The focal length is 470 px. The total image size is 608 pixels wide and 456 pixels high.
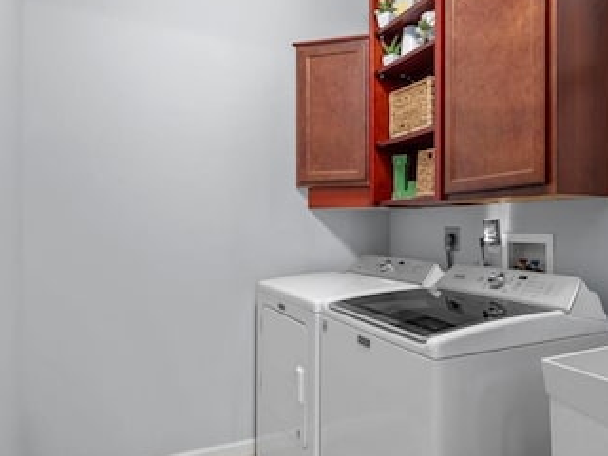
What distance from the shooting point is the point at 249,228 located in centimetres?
265

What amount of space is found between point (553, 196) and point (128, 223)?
1931mm

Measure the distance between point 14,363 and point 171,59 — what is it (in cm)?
155

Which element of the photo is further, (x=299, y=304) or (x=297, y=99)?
(x=297, y=99)

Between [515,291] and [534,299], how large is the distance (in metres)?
0.11

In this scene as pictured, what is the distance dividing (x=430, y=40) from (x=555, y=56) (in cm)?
69

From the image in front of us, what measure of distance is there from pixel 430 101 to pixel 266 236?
3.83ft

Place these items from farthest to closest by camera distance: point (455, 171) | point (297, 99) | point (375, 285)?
point (297, 99)
point (375, 285)
point (455, 171)

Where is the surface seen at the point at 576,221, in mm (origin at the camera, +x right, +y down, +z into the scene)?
(1040, -26, 1674)

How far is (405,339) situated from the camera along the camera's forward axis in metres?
1.32

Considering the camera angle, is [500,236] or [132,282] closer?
[500,236]

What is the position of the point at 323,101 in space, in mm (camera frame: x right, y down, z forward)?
(128, -676, 2532)

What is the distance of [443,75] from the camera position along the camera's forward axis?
182cm

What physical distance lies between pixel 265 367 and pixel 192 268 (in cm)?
63

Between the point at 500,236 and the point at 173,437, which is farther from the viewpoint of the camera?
the point at 173,437

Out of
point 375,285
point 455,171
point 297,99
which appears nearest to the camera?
point 455,171

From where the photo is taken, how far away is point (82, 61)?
7.75 ft

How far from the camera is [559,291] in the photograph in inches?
58.0

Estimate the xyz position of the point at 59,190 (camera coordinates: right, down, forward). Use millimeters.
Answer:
(-1093, -171, 2333)

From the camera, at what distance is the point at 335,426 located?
169cm

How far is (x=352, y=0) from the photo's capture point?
288cm

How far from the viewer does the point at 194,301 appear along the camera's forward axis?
2554 mm

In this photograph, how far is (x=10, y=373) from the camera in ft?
6.72
